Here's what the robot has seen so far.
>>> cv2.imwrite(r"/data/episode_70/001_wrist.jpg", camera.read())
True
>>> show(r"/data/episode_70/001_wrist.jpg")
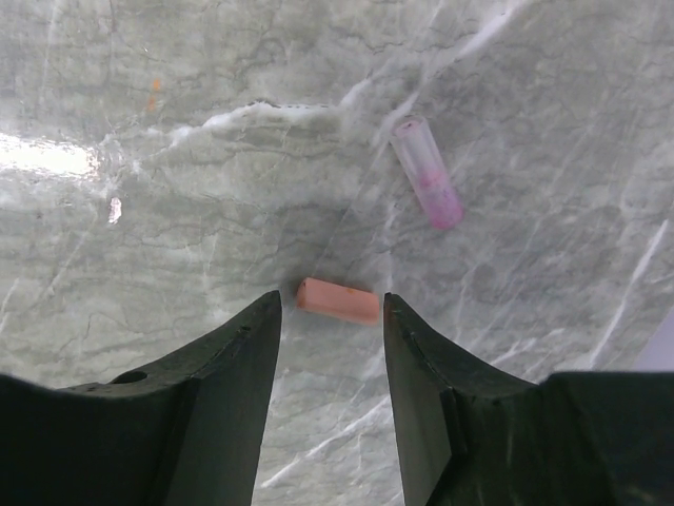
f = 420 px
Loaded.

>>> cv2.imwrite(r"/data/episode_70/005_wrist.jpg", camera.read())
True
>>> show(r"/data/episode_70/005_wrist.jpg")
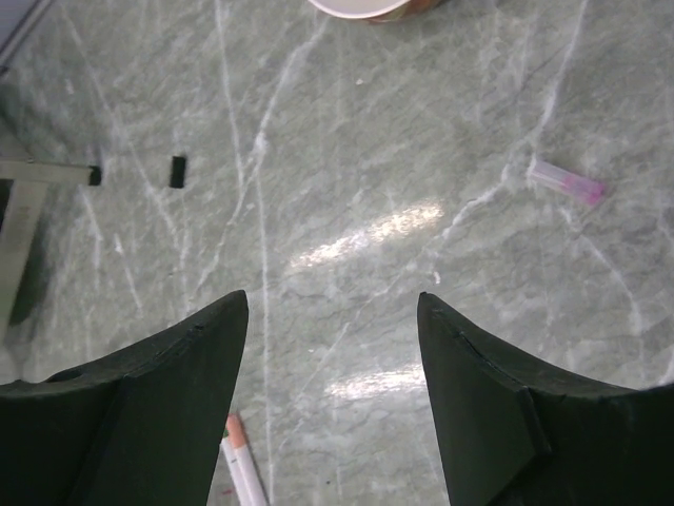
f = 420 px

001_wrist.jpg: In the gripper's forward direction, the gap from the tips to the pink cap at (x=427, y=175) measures 2.4 centimetres.
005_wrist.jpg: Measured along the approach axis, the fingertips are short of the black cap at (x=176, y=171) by 23.2 centimetres.
